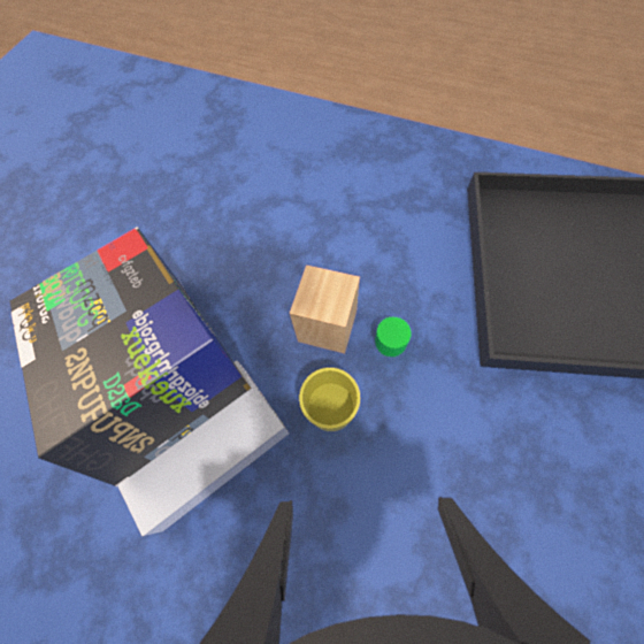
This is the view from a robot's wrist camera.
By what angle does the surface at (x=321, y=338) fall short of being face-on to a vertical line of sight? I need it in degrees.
90
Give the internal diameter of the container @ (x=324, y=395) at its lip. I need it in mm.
28
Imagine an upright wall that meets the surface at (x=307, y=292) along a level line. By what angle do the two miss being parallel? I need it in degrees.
90
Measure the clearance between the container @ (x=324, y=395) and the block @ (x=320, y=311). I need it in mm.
18
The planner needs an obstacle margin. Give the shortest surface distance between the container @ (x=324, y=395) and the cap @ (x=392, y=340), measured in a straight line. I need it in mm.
30
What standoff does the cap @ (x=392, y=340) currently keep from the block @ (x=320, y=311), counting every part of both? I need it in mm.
15
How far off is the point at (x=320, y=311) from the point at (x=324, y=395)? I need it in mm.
50
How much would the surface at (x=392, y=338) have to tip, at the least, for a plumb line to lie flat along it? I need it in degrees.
90
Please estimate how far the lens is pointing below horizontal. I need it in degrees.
66
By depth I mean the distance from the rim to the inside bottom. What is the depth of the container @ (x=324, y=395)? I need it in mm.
21
